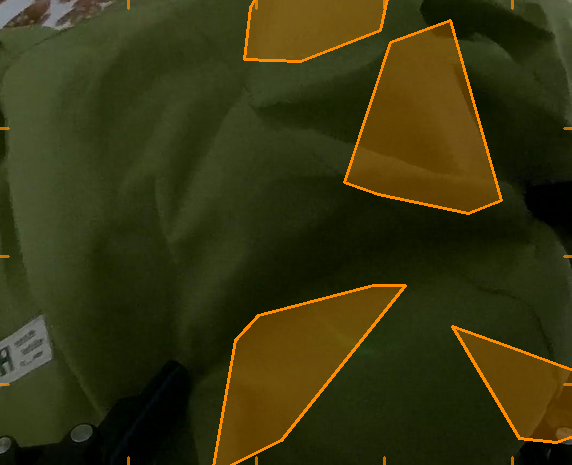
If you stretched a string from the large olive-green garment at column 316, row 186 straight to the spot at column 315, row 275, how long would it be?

0.027 meters

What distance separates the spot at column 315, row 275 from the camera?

0.100 meters

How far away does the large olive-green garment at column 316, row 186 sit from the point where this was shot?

0.100 meters

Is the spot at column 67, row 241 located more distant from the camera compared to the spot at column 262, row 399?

Yes

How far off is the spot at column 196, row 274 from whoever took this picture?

0.105 meters

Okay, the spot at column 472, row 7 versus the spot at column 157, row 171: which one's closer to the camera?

The spot at column 157, row 171

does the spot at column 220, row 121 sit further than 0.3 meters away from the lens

No

